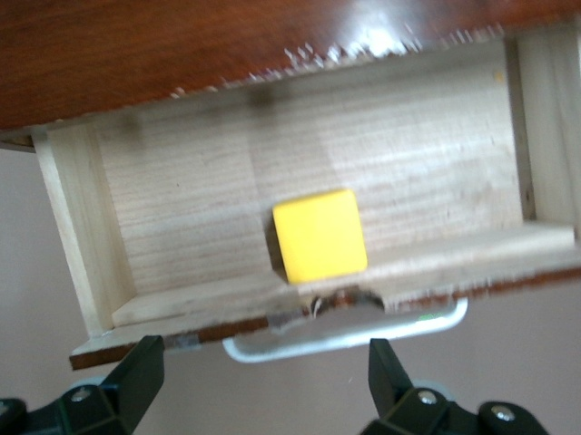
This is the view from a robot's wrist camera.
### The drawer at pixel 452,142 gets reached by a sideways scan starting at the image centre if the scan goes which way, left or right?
right

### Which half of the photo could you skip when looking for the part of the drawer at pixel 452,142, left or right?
left

